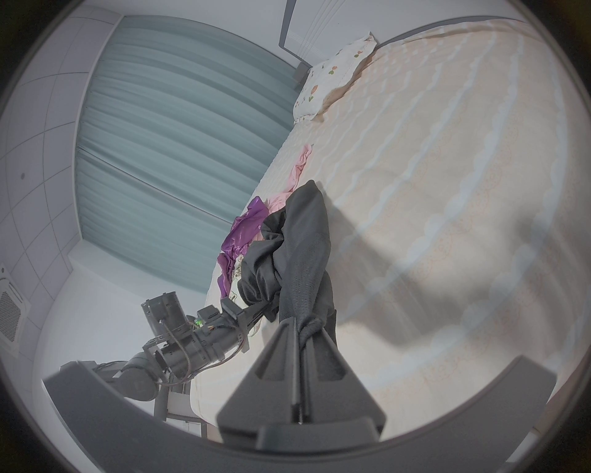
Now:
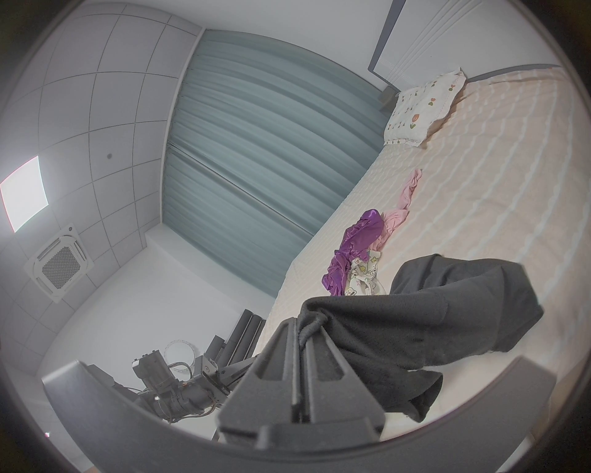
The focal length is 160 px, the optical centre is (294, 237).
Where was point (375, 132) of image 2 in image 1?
[289, 112]
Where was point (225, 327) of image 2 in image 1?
hidden
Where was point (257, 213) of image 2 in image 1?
[173, 210]
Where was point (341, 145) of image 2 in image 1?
[253, 127]
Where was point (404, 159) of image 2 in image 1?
[303, 135]
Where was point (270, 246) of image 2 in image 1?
[194, 244]
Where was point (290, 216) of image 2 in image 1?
[208, 209]
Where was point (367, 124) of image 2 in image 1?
[280, 104]
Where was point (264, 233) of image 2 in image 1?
[186, 231]
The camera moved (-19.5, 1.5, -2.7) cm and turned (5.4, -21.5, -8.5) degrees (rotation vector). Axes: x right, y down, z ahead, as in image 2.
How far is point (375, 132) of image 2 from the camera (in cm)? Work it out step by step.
Same point in image 1: (289, 112)
Lens distortion: too large to triangulate
Depth ≈ 126.9 cm
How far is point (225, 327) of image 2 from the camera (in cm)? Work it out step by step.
Same point in image 1: hidden, so can't triangulate
Depth ≈ 242.0 cm
